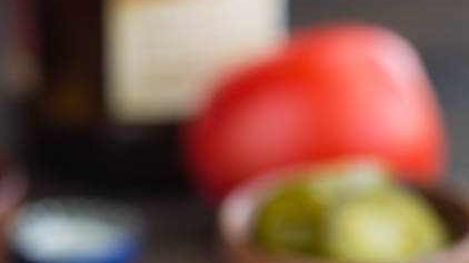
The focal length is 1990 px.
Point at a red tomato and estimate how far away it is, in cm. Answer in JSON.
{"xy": [319, 109], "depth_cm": 70.3}
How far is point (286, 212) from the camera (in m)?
0.615
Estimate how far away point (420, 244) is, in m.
0.605
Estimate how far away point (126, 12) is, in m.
0.715
